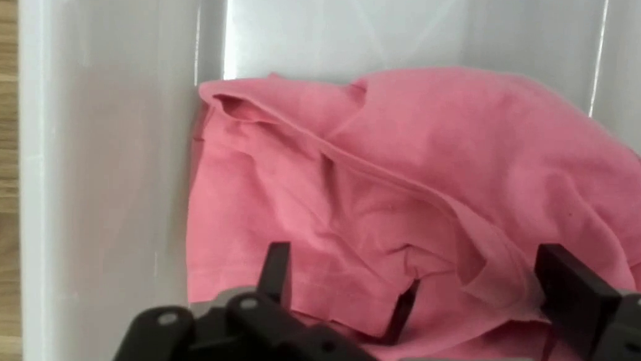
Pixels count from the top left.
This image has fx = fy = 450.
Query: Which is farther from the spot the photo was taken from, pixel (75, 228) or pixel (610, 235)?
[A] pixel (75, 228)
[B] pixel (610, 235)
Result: A
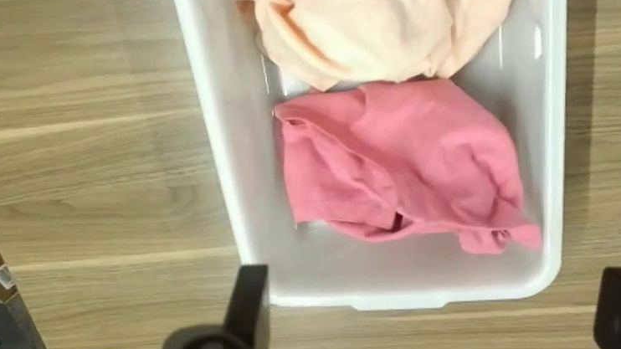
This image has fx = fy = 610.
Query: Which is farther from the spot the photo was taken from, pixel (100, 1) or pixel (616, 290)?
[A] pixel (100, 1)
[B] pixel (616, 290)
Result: A
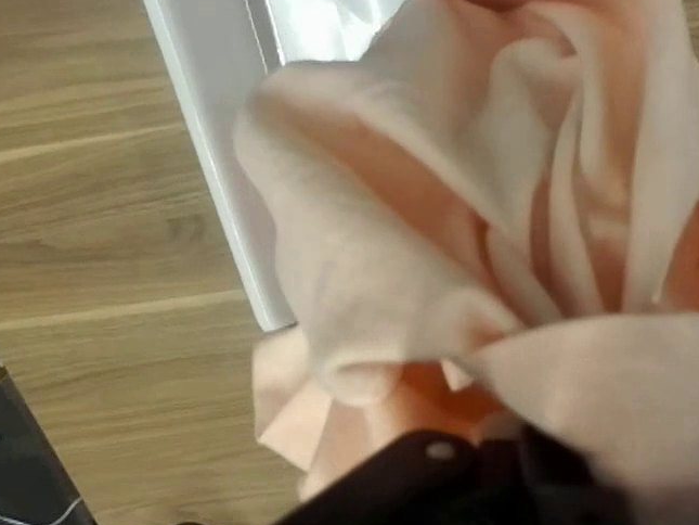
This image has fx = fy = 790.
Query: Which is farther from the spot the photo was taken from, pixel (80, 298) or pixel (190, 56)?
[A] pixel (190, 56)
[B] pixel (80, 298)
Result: B
